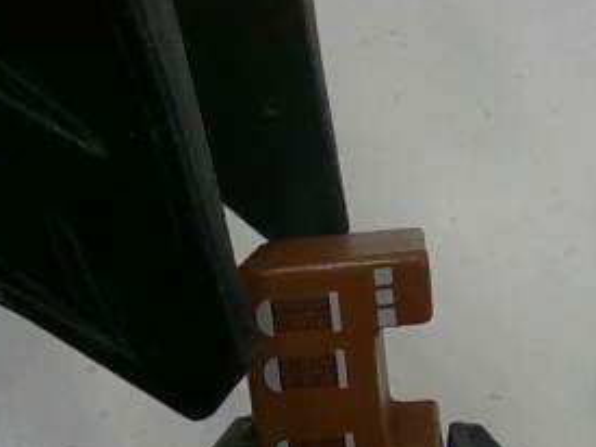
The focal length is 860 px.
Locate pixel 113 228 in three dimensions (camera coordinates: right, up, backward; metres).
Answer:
(-0.024, -0.001, -0.116)

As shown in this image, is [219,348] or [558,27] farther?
[558,27]

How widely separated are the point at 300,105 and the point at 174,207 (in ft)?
0.23

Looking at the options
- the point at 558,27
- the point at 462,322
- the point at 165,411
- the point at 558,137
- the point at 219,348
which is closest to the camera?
the point at 219,348

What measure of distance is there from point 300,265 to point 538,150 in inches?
9.96

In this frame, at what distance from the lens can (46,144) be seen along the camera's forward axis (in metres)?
0.11

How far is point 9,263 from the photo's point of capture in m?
0.12

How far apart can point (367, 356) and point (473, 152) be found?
0.24 m

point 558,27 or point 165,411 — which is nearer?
point 165,411

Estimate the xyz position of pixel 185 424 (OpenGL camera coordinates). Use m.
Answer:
(-0.039, -0.070, -0.295)

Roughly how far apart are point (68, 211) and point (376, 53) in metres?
0.28

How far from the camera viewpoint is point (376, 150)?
1.162 ft

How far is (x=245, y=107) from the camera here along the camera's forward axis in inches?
6.97

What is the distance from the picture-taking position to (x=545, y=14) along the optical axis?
39.5 centimetres

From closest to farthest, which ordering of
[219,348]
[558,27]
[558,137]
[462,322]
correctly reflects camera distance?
[219,348], [462,322], [558,137], [558,27]

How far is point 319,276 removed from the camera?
0.13 metres

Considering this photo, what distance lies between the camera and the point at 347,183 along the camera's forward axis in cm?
34.7

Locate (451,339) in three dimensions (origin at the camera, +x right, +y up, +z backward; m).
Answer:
(0.058, -0.043, -0.314)

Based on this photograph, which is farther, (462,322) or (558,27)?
(558,27)

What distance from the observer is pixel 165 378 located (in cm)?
12.1

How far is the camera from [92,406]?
0.976ft

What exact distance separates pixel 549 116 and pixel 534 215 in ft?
0.17

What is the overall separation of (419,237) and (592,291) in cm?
21.6
